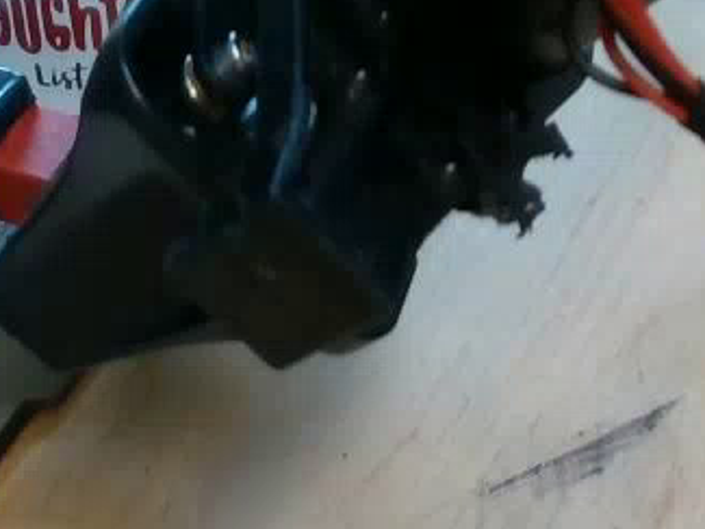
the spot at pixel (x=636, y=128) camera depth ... 19.3 inches.
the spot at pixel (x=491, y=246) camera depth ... 17.6 inches.
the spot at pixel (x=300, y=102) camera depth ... 5.8 inches.
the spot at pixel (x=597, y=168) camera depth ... 18.7 inches.
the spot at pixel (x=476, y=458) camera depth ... 15.1 inches.
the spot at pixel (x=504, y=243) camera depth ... 17.6 inches.
